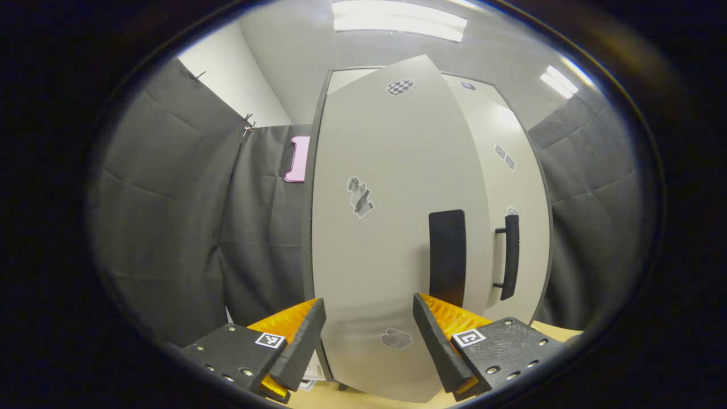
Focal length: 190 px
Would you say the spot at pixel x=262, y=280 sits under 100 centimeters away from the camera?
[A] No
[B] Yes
B
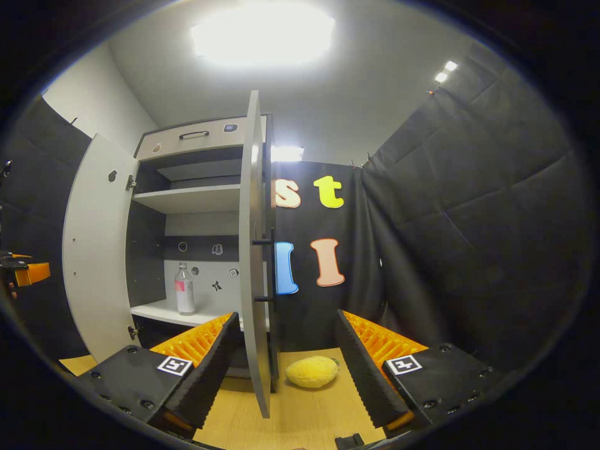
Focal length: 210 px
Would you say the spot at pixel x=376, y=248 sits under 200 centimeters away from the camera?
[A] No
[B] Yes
B
